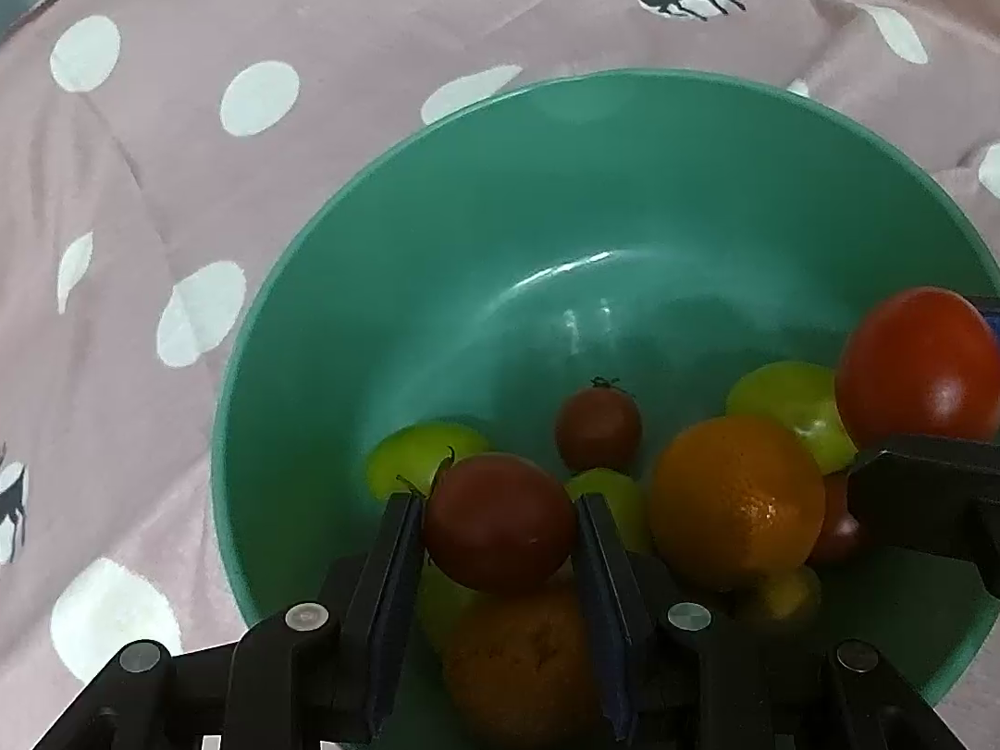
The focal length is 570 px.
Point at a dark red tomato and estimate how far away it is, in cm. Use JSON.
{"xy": [500, 523], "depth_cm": 10.5}
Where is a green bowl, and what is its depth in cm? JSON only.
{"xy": [598, 175], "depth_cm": 19.4}
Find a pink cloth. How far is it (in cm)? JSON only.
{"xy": [181, 36], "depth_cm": 35.8}
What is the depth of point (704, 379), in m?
0.188
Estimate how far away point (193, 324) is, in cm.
28.1
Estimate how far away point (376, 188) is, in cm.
17.6
